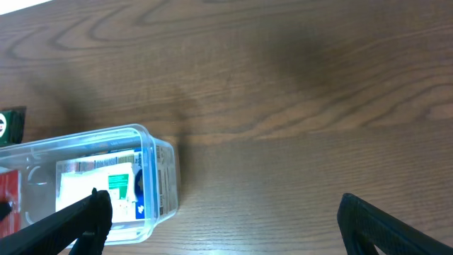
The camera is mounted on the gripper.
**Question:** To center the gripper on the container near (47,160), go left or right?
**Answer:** Left.

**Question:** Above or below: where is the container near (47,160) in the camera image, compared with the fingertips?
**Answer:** Above.

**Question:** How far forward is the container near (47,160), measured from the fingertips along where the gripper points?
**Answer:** 22.7 cm.

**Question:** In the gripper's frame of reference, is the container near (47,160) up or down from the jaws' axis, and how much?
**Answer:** Down 12.4 cm.

